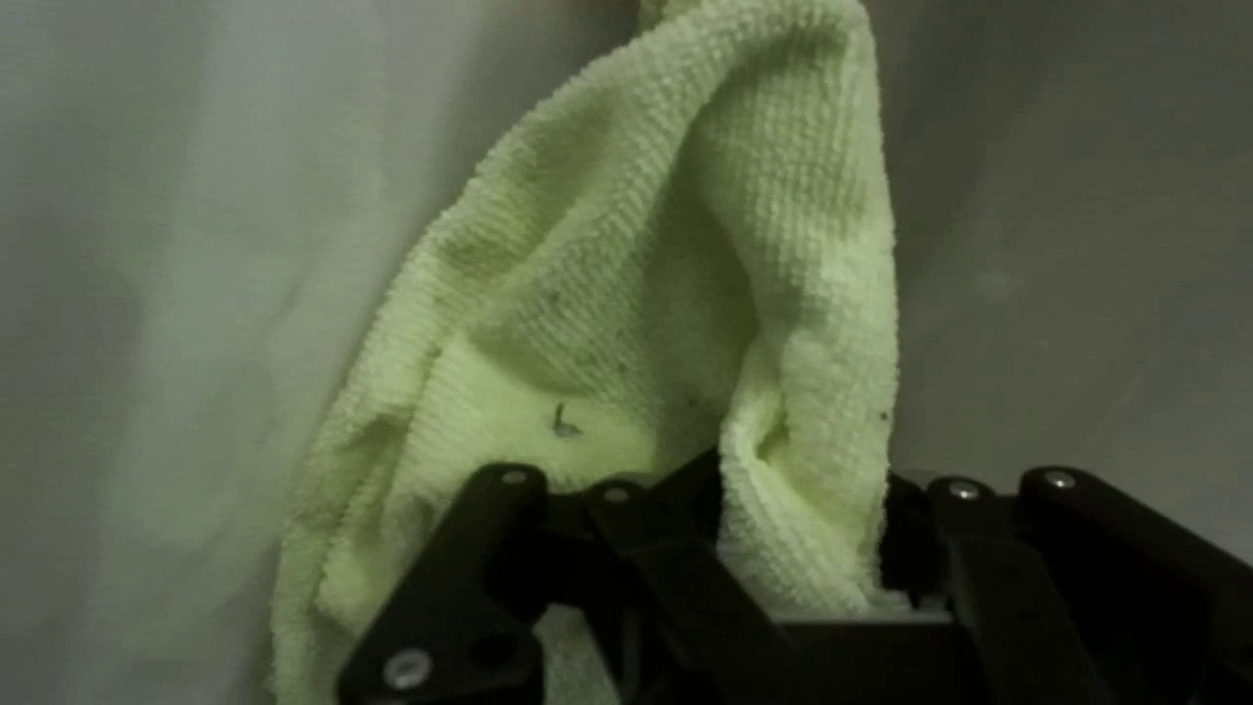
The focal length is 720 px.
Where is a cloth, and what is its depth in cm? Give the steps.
Pixel: (646, 287)
Opposite edges: (359, 357), (895, 334)
Size in the image = sqrt((895 - 359)^2 + (357 - 334)^2) = 536 px
True size ≈ 9.4 cm
Distance from the camera = focal length * true size / size in the image = 720 * 9.4 / 536 = 12.6 cm
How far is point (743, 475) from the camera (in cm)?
12.3
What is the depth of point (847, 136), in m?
0.12
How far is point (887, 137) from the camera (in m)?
0.13
